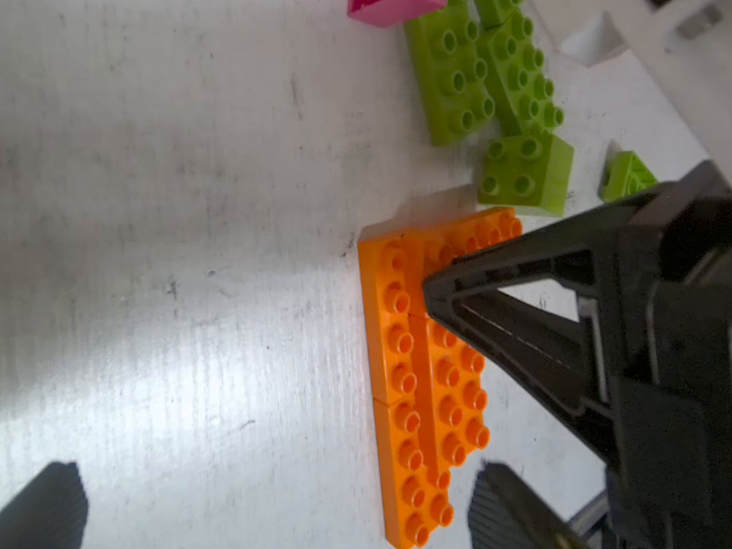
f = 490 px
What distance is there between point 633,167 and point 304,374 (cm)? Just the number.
25.6
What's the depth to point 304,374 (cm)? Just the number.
18.9
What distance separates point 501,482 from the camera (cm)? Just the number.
9.6
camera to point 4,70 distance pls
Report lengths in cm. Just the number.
10.7
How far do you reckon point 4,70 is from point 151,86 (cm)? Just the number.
3.9
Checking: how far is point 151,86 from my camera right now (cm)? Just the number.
13.3
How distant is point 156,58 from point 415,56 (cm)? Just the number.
11.2
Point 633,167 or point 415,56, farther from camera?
point 633,167
